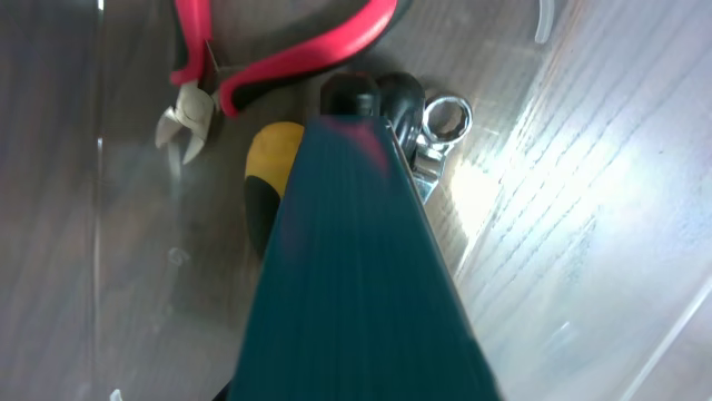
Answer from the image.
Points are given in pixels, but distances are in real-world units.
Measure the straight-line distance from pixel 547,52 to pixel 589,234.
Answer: They're about 8.5 centimeters apart.
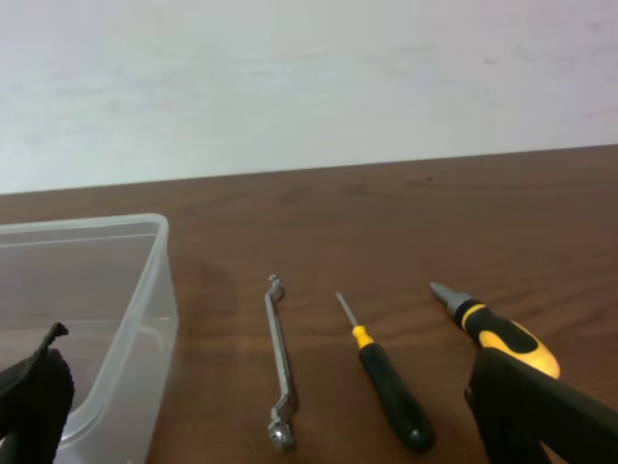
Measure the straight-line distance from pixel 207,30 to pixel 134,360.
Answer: They're about 43.6 centimeters apart.
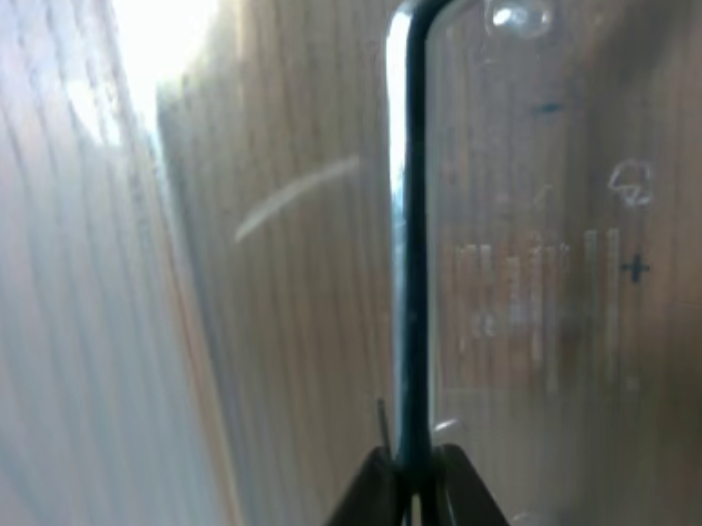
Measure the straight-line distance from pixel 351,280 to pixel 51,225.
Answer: They're about 7.4 centimeters apart.
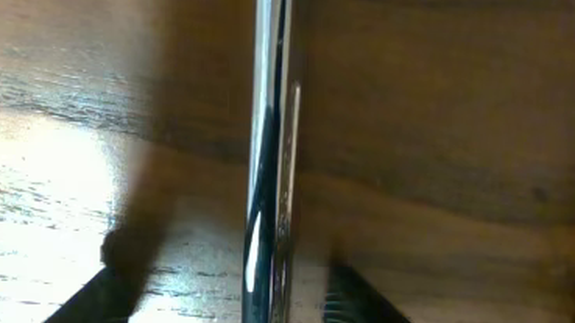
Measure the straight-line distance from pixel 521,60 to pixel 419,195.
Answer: They're about 2.8 centimeters apart.
